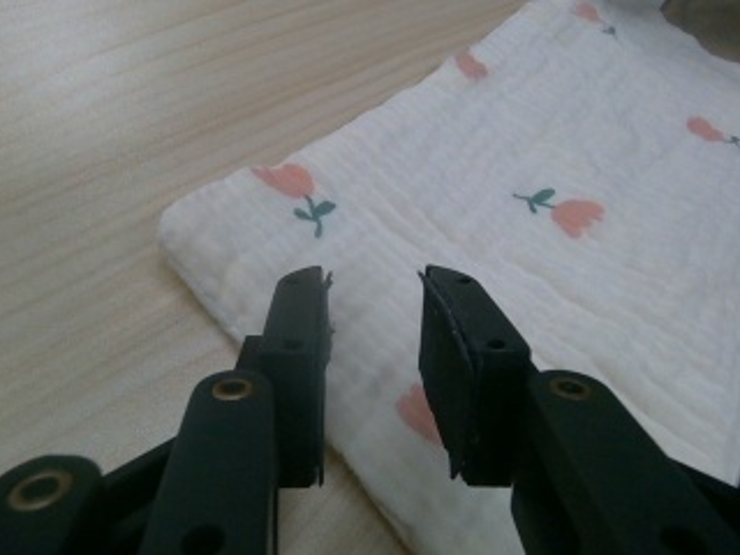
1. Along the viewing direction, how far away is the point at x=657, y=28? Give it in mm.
266 mm
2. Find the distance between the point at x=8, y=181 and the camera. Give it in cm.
12.3 cm
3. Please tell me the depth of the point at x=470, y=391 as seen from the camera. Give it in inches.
2.9 in
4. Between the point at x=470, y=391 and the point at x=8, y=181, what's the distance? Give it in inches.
5.0 in
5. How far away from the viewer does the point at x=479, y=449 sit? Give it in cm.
7.6 cm
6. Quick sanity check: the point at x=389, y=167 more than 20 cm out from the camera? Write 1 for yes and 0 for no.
0
